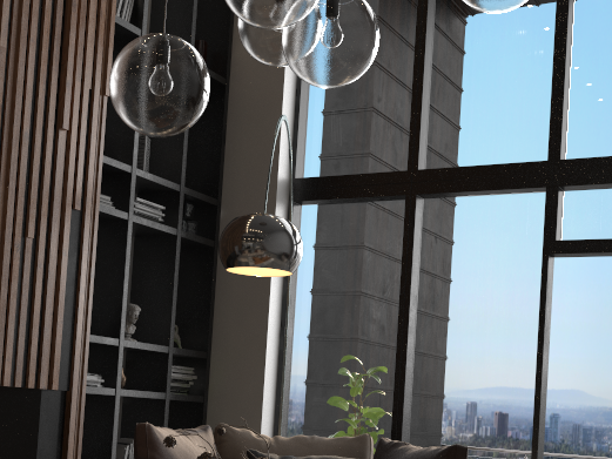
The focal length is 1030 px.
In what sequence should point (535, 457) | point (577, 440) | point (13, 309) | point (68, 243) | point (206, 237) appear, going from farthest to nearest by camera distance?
point (577, 440) > point (206, 237) > point (535, 457) > point (68, 243) > point (13, 309)

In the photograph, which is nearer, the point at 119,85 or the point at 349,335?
the point at 119,85

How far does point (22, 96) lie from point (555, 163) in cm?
301

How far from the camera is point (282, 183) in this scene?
22.4ft

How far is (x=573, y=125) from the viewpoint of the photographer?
20.5 feet

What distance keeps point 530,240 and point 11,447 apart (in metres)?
3.21

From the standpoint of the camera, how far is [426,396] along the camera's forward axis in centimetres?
632

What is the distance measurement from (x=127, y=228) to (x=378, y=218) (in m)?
1.65

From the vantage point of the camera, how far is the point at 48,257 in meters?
5.16

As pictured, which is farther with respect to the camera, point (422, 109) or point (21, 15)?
point (422, 109)

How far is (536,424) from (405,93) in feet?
7.41

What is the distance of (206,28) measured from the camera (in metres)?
7.22

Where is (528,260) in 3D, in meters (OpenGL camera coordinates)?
(1.29, -0.19, -6.20)

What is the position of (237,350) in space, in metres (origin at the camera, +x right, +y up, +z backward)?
(-0.44, -0.79, -6.68)

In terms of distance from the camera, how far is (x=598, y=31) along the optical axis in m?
6.29

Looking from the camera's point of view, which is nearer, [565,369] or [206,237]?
[206,237]

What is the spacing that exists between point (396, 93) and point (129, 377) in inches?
98.0

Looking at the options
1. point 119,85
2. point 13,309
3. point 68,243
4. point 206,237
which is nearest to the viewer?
point 119,85

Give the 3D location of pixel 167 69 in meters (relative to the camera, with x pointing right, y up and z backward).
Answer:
(-0.31, 0.36, -2.37)

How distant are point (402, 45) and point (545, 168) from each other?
4.34ft

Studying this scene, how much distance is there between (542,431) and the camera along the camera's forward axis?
5927mm

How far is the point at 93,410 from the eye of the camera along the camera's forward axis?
19.4 ft

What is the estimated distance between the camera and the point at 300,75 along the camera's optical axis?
261 cm
